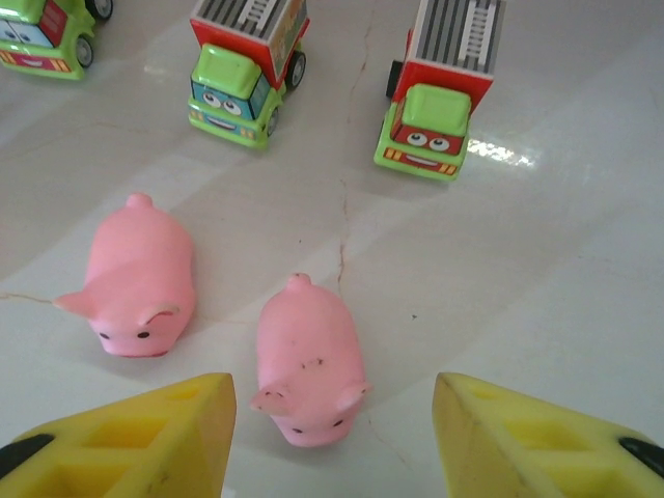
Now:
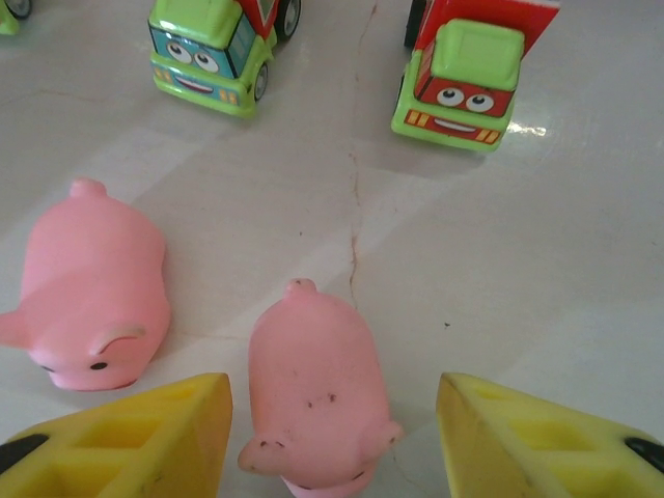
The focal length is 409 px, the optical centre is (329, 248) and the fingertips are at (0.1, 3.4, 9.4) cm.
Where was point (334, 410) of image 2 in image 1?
[321, 371]
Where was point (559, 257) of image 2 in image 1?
[506, 265]
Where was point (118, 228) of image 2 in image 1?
[162, 231]
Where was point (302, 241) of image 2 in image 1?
[301, 247]
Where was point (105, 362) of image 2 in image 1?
[148, 332]
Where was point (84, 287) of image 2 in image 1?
[136, 274]
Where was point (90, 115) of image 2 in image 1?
[136, 143]
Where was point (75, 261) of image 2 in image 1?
[130, 255]
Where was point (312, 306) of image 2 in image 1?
[308, 294]
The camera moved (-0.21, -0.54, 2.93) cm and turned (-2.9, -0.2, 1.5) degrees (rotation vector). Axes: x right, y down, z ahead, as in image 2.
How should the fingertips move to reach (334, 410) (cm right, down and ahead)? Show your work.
Same point in image 1: (321, 371)
Lens distortion: small
Without the rotation = (321, 371) rotated by (2.9, 0.2, -1.5) degrees = (325, 349)
Shift in y = 349 - 410 = -61 px
Pixels from centre = 349 - 248 = 101 px
Depth = (focal length * move down - pixels from centre * move ahead) / shift = (409 * (-0.54) - 101 * 2.93) / (-61) = (-220.86 - 295.93) / (-61) = -516.79 / (-61) = 8.5 cm
Right of the camera = (x - centre x) * depth / focal length = (334 - 329) * 8.5 / 409 = 0.1 cm
Down from the camera = (y - centre y) * depth / focal length = (410 - 248) * 8.5 / 409 = 3.4 cm
Offset = (right, down, depth) - fingertips = (0.1, 3.4, 8.5) - (0.1, 3.4, 9.4) = (0.0, 0.0, -0.9) cm
Would closing now pinch that exact spot? yes
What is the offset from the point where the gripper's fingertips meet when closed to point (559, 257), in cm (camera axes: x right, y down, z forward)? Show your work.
Same point in image 1: (506, 265)
Lens distortion: small
Without the rotation = (506, 265) rotated by (2.9, 0.2, -1.5) degrees = (508, 240)
Shift in x = 508 - 559 = -51 px
Pixels from centre = 508 - 329 = 179 px
Depth = (focal length * move right - pixels from centre * move ahead) / shift = (409 * (-0.21) - 179 * 2.93) / (-51) = (-85.89 - 524.47) / (-51) = -610.36 / (-51) = 12.0 cm
Right of the camera = (x - centre x) * depth / focal length = (559 - 329) * 12.0 / 409 = 6.7 cm
Down from the camera = (y - centre y) * depth / focal length = (257 - 248) * 12.0 / 409 = 0.3 cm
Offset = (right, down, depth) - fingertips = (6.7, 0.3, 12.0) - (0.1, 3.4, 9.4) = (6.6, -3.1, 2.6) cm
Would closing now pinch that exact spot? no
